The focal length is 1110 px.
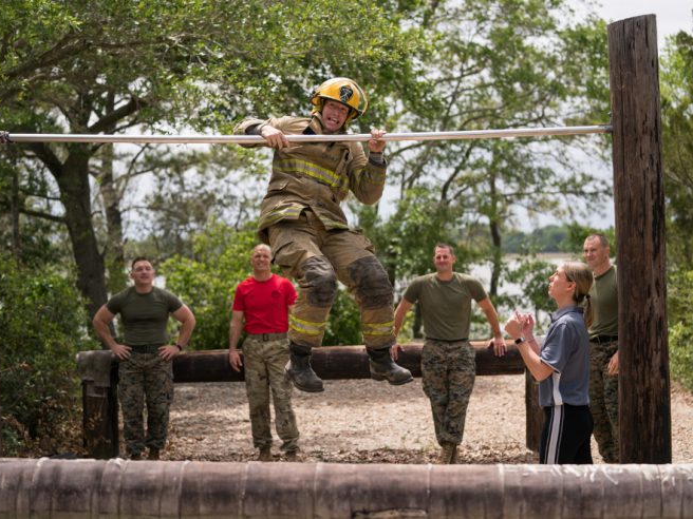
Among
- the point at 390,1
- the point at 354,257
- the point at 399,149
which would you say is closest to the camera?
the point at 354,257

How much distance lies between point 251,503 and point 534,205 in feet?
52.2

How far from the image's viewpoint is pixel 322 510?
13.8 feet

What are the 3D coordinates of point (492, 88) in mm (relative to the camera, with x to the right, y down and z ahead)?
(2429, -2850, 18510)

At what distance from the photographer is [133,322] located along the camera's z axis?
8.37 m

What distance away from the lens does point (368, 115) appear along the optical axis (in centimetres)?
1318

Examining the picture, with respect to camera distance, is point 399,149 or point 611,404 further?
point 399,149

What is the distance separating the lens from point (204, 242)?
14513mm

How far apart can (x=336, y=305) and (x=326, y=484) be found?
32.3 ft

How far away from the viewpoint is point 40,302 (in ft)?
33.1

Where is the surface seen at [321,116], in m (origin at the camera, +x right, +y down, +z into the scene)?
(-0.13, -0.72, 5.64)

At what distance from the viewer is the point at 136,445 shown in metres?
8.46

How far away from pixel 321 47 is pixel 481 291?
343cm

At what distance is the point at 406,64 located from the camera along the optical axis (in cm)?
1334

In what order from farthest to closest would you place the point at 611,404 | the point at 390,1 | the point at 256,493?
the point at 390,1 → the point at 611,404 → the point at 256,493

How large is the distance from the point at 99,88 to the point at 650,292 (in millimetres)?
8863

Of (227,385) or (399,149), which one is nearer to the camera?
(227,385)

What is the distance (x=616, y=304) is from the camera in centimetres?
713

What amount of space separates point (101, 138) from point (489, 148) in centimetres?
1335

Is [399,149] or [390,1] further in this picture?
[399,149]

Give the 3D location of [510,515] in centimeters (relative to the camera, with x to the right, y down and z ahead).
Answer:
(62, 97, 420)

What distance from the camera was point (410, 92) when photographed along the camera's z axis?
1429cm

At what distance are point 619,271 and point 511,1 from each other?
13.2 metres
